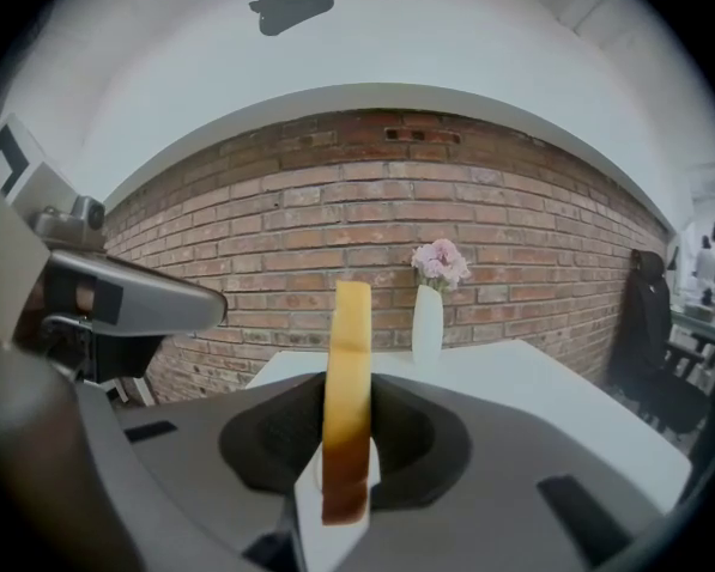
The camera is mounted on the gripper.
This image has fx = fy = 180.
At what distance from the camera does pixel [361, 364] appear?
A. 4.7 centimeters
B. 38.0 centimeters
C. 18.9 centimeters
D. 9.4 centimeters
D. 9.4 centimeters
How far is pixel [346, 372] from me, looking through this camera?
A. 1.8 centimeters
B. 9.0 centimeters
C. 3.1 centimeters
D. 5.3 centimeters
B. 9.0 centimeters
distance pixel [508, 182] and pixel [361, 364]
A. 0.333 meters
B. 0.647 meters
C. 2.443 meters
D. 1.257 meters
B. 0.647 meters
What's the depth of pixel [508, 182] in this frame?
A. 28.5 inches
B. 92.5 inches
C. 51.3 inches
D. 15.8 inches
D. 15.8 inches
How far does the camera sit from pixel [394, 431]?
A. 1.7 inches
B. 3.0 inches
B. 3.0 inches
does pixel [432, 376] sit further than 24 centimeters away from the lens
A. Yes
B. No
A. Yes
